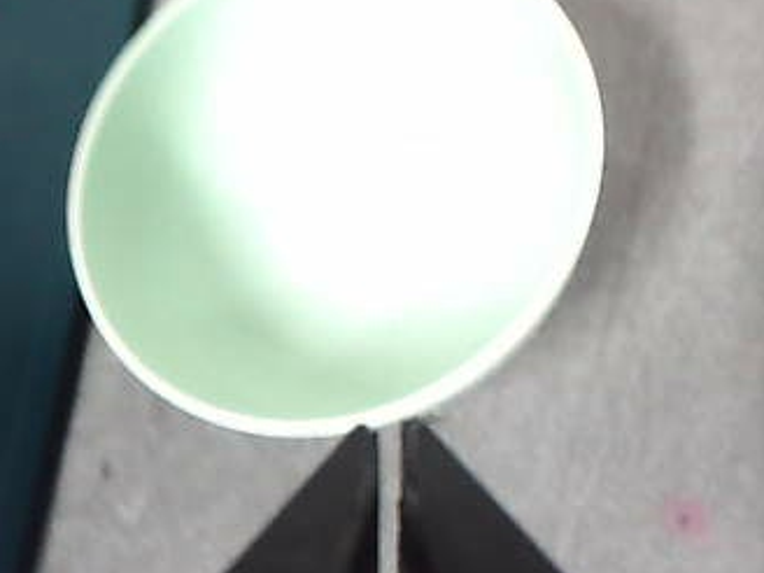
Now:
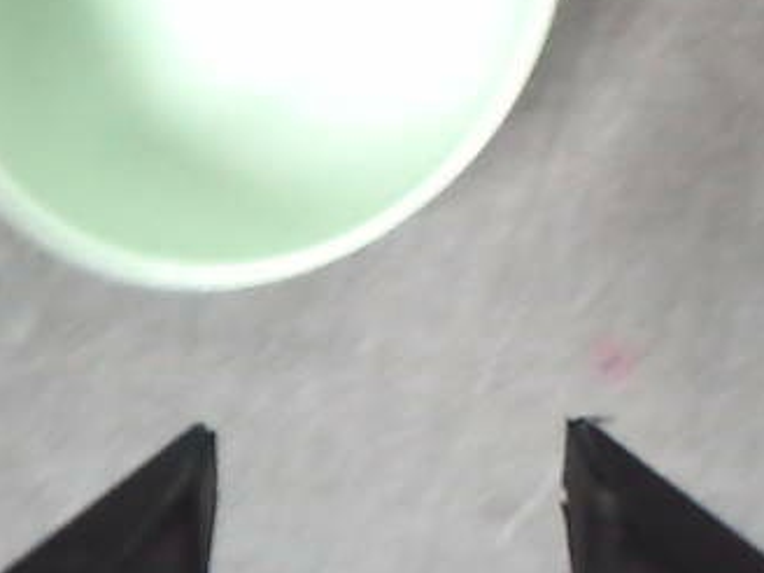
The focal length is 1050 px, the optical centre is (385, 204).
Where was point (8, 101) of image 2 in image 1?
[139, 292]
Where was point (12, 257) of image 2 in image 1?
[128, 444]
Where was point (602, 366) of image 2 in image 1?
[677, 523]
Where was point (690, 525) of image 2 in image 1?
on the gripper
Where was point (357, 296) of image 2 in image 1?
hidden
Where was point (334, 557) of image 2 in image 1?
out of view
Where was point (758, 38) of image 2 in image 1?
out of view
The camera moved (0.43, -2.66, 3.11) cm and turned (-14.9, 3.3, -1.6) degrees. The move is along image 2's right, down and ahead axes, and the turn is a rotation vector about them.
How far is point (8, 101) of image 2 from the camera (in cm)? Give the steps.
In image 1: (139, 292)
Lens distortion: small
Corrected for the turn = (139, 292) rotated by (14.9, -3.3, 1.6) degrees = (72, 8)
Disparity in y = 8 − 101 = -93 px
Pixels from centre = 8 − 204 = -196 px
Depth = (focal length × move down − pixels from centre × move ahead) / disparity = (1050 × (-2.66) − (-196) × 3.11) / (-93) = (-2793 − (-609.56)) / (-93) = -2183.44 / (-93) = 23.5 cm
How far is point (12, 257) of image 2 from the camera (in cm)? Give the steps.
In image 1: (128, 444)
Lens distortion: small
Corrected for the turn = (128, 444) rotated by (14.9, -3.3, 1.6) degrees = (67, 160)
Disparity in y = 160 − 257 = -97 px
Pixels from centre = 160 − 204 = -44 px
Depth = (focal length × move down − pixels from centre × move ahead) / disparity = (1050 × (-2.66) − (-44) × 3.11) / (-97) = (-2793 − (-136.84)) / (-97) = -2656.16 / (-97) = 27.4 cm
